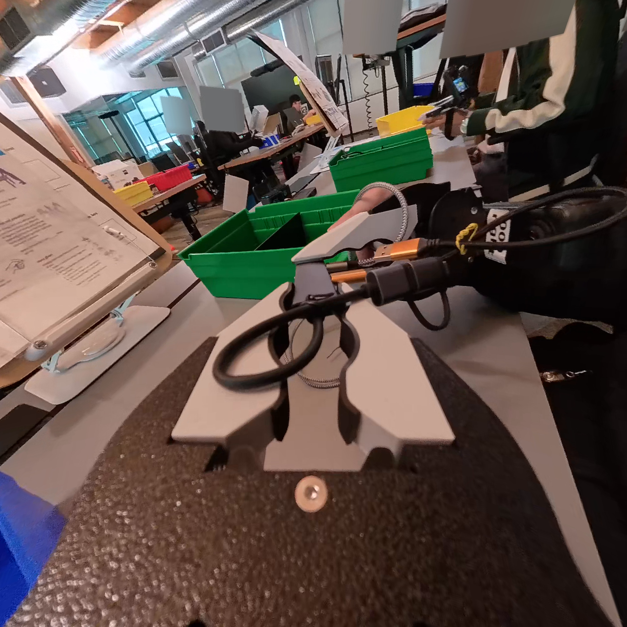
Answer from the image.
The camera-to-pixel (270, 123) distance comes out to 3300mm.
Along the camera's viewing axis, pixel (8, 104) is 4822mm out.
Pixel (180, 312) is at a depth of 517mm.
